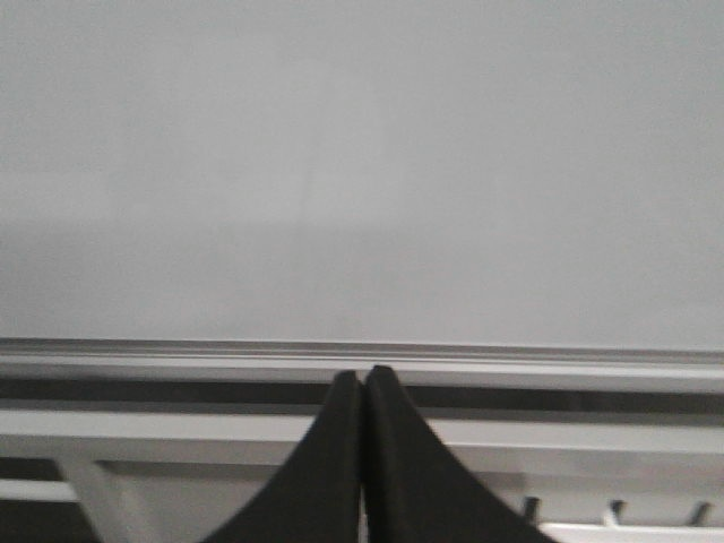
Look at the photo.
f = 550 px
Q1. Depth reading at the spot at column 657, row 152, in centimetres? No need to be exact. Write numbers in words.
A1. Nineteen centimetres.

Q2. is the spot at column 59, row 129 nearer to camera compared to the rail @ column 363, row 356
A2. Yes.

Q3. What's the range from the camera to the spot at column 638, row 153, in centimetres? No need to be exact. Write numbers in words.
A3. Nineteen centimetres.

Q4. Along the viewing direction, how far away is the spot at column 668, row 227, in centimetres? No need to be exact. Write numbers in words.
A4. Twenty-two centimetres.

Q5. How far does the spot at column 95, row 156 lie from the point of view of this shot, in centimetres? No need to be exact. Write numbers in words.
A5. Nineteen centimetres.

